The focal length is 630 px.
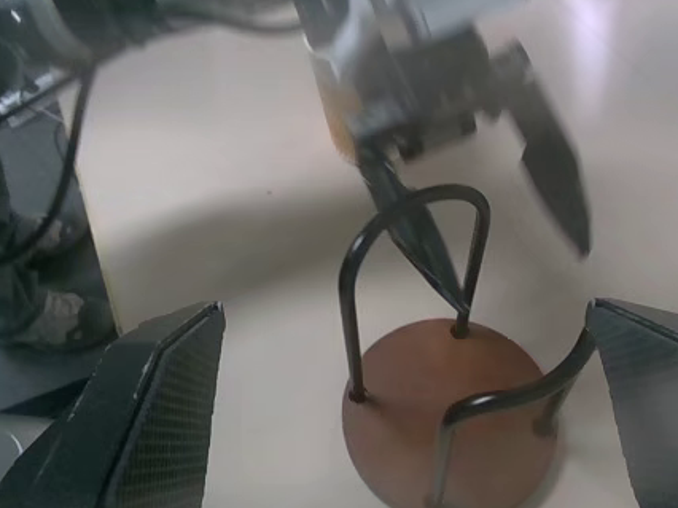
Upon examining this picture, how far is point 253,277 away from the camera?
362 millimetres

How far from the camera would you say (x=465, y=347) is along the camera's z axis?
324mm

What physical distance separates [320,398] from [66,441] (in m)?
0.26

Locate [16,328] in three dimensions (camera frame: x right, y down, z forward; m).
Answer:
(-0.562, 0.131, 1.096)

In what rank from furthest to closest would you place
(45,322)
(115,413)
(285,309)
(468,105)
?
(45,322)
(285,309)
(468,105)
(115,413)

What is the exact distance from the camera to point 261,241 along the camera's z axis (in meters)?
0.38

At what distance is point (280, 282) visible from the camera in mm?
360

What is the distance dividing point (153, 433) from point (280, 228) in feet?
1.02

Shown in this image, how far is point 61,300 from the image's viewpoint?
115.9 centimetres

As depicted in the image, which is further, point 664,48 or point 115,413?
point 664,48

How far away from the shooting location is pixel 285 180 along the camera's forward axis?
39.9cm

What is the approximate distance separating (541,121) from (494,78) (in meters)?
0.03

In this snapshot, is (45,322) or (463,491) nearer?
(463,491)

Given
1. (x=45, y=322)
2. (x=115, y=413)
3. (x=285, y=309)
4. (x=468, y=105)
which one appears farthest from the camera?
(x=45, y=322)

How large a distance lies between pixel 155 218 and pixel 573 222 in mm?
246

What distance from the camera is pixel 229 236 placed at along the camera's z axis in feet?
1.24

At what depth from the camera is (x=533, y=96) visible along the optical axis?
24.5cm

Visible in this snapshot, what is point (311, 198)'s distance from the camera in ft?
1.28

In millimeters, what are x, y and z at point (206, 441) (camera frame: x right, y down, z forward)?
(-20, 28, 92)

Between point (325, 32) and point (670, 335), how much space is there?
0.22m

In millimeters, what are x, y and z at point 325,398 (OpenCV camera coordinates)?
(-7, 74, 321)

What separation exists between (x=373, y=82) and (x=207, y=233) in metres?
0.17
